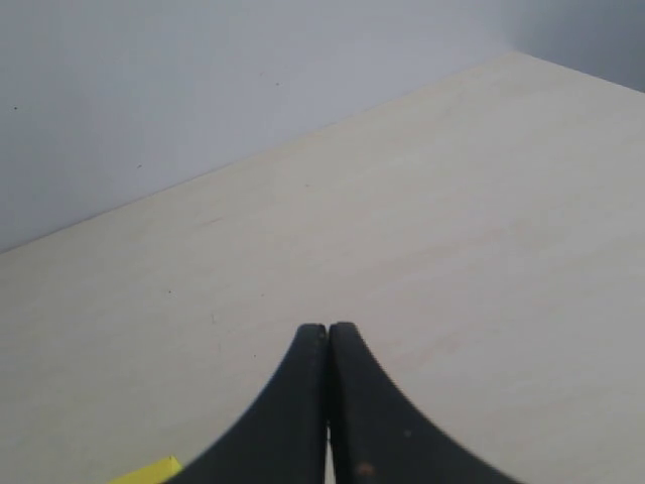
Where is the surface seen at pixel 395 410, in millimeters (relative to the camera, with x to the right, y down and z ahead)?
(12, 30, 79)

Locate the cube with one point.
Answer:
[151, 470]

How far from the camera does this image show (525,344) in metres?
0.305

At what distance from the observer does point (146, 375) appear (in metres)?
0.383

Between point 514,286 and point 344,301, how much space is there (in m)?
0.123

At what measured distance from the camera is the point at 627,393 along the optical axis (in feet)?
0.862

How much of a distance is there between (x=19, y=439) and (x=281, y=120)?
0.448 metres

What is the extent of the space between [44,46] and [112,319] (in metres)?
0.324

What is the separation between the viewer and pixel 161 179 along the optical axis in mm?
662

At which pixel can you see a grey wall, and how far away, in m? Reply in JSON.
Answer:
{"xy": [252, 81], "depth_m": 0.628}

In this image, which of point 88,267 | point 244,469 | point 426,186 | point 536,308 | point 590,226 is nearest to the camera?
point 244,469

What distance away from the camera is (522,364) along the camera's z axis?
29.5cm

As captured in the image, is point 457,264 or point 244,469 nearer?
point 244,469

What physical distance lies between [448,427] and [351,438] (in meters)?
0.239

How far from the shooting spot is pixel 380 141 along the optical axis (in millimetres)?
593

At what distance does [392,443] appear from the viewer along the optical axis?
7.0 centimetres

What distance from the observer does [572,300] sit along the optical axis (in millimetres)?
322

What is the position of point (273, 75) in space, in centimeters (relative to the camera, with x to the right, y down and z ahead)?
(-6.0, -18.5, 62.9)

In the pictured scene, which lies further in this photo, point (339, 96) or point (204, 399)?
point (339, 96)
